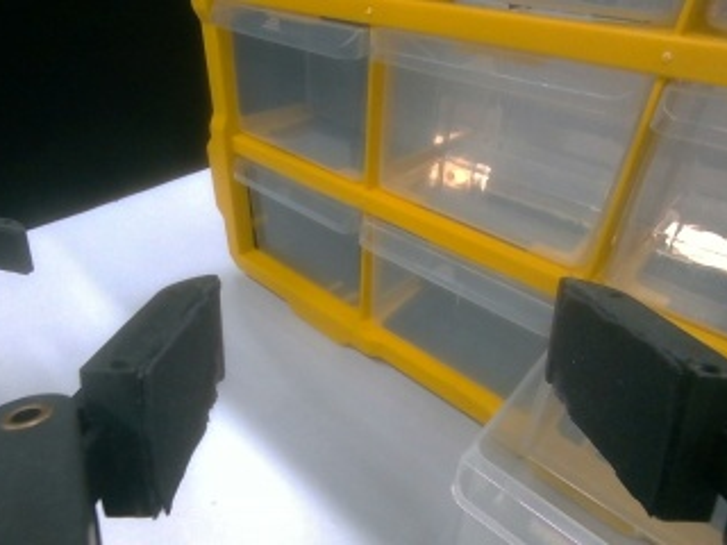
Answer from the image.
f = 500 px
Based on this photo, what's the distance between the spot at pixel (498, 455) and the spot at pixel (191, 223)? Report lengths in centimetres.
Just about 36.2 centimetres.
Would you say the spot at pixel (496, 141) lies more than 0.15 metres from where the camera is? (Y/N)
Y
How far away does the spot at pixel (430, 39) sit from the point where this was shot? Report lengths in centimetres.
That's 20.8 centimetres.
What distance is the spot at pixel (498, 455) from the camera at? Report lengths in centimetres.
Somewhere near 19.5 centimetres.
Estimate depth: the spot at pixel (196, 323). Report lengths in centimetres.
The depth is 8.0 centimetres.
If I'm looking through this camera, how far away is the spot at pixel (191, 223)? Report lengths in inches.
Somewhere near 18.2 inches.
